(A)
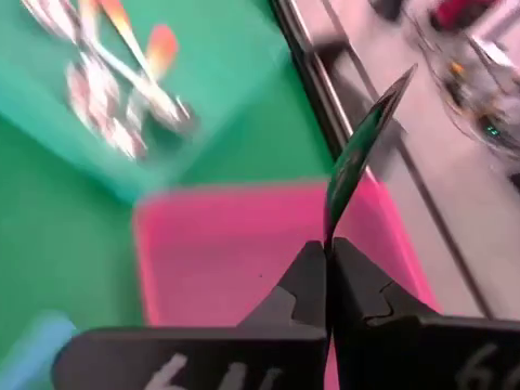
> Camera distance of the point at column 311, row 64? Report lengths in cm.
39.1 cm.
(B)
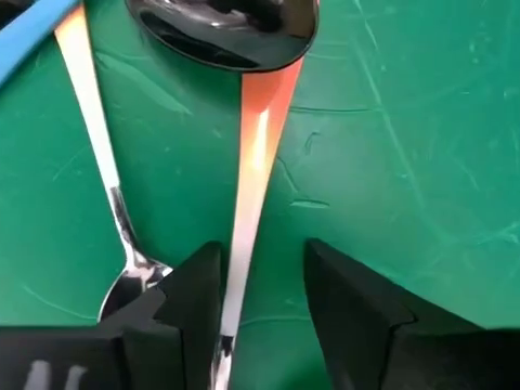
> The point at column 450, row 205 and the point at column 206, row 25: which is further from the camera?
The point at column 450, row 205.
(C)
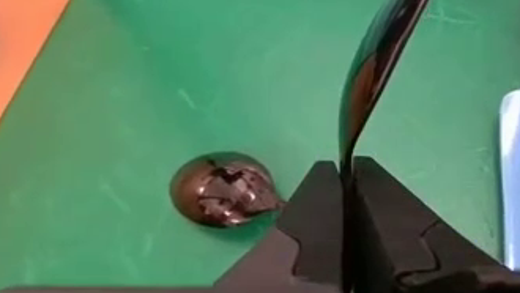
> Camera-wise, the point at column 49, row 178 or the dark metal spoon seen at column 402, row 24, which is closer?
The dark metal spoon seen at column 402, row 24.
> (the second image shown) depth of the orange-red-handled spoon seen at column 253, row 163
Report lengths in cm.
10.8 cm.
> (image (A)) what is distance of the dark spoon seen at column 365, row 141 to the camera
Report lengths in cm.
9.9 cm.
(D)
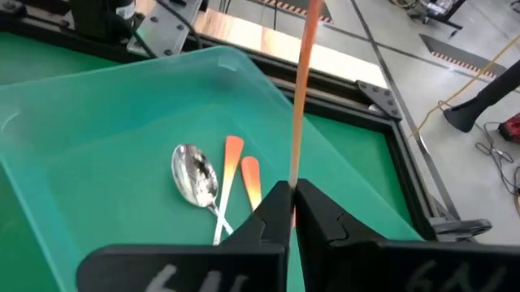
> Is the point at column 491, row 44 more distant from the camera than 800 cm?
No.
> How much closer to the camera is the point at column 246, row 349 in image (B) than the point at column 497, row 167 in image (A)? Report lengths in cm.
196.4 cm.
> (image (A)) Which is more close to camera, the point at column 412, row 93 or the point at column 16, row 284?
The point at column 16, row 284.
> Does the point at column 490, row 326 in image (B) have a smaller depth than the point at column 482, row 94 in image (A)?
Yes.
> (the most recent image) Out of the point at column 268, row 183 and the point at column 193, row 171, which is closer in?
The point at column 193, row 171.
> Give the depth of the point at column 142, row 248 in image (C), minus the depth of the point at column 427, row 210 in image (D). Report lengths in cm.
-4.3 cm.
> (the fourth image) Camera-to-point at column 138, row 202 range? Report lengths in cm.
20.0 cm.
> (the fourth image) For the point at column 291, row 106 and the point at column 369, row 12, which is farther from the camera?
The point at column 369, row 12.
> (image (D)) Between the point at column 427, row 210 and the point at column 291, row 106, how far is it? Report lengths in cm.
18.3 cm.
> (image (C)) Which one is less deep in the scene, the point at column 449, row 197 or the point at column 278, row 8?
The point at column 449, row 197.
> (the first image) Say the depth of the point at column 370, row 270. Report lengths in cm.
8.1 cm.
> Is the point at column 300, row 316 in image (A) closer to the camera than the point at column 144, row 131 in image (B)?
Yes.
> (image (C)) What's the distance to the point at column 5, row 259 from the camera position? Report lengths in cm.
24.7 cm.
